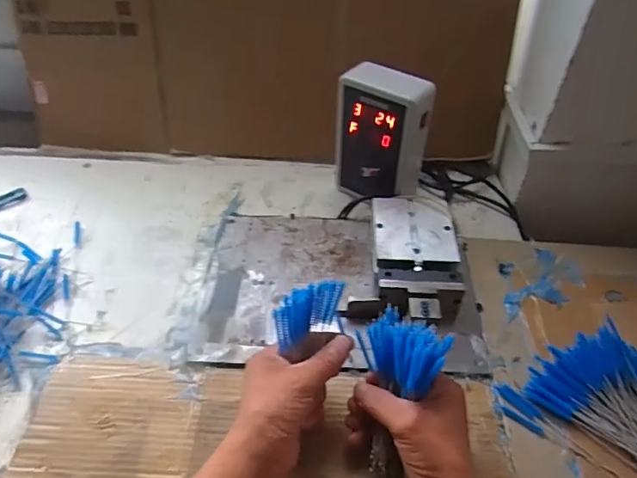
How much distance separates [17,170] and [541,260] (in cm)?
79.2

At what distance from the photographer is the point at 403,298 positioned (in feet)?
1.71

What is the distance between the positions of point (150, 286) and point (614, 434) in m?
0.52

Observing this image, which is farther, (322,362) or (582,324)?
(582,324)

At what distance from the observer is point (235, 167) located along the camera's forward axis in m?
0.77

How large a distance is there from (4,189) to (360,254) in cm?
54.0

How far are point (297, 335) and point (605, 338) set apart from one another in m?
0.32

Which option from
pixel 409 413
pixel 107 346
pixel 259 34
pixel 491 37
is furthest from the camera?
pixel 259 34

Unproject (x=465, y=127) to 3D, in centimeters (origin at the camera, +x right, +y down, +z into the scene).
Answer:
(23.0, -17.4, 74.9)

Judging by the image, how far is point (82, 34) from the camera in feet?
2.52

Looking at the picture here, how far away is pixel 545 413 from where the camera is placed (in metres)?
0.47

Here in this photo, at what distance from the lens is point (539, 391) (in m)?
0.48

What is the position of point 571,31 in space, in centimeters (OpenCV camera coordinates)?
(29.2, -24.0, 55.3)

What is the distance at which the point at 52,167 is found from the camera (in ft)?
2.54

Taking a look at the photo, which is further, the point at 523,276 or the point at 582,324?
the point at 523,276

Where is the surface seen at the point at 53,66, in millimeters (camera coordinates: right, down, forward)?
(-429, -280, 784)

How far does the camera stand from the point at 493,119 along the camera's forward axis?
729mm

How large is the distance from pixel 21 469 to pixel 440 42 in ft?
2.45

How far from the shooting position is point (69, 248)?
2.089 ft

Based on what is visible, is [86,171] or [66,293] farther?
[86,171]

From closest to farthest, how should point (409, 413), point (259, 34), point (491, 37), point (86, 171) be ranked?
point (409, 413) < point (491, 37) < point (86, 171) < point (259, 34)

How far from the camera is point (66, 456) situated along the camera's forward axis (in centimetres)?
44.1

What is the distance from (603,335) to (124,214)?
2.049 ft
